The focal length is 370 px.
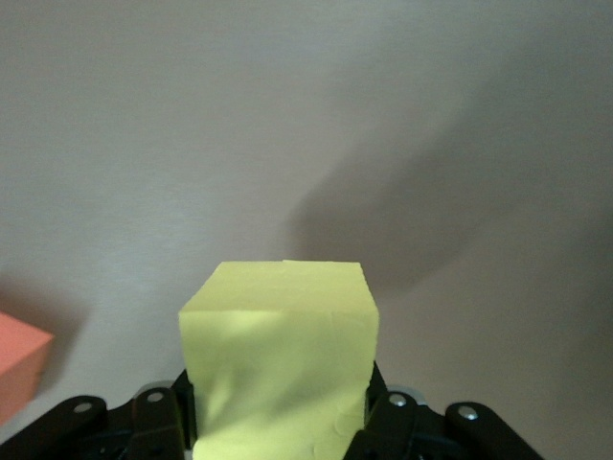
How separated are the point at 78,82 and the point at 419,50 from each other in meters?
0.193

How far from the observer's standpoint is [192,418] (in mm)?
124

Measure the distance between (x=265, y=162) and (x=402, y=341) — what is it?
14.5cm

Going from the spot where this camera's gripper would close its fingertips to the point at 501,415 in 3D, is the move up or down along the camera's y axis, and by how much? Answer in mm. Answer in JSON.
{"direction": "down", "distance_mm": 64}

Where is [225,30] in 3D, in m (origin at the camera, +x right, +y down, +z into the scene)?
(-0.046, -0.112, 0.203)

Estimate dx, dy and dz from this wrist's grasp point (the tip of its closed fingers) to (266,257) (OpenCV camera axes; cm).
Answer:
(-1.6, -4.8, 6.9)

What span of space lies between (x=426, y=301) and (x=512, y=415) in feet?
0.356

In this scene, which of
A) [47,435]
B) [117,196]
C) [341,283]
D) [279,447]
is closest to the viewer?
[47,435]

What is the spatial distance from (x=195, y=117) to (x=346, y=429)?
0.179m

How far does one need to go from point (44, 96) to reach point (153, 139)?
66 mm

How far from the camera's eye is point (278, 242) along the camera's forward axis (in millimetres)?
231

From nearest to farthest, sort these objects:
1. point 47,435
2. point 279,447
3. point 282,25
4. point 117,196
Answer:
1. point 47,435
2. point 279,447
3. point 282,25
4. point 117,196

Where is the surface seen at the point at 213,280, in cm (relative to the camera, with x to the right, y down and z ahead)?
(-3.8, 1.8, 14.7)

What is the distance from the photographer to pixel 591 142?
213 millimetres

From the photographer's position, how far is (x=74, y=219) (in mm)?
229

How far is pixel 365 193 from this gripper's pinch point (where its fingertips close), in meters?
0.113

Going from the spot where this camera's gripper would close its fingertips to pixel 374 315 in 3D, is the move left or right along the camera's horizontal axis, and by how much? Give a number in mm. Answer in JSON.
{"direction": "right", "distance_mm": 31}

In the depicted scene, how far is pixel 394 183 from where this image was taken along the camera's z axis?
221 mm

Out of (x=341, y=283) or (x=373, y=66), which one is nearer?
(x=341, y=283)

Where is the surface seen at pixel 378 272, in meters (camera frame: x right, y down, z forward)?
(0.044, 0.024, 0.234)

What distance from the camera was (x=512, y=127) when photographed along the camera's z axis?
21.2 cm

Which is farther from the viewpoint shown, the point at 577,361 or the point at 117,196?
the point at 577,361

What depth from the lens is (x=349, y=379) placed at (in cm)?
11.9

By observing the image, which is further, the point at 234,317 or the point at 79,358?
the point at 79,358

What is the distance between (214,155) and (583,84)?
21.4 centimetres

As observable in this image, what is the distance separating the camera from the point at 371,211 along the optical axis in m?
0.225

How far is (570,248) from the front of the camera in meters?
0.228
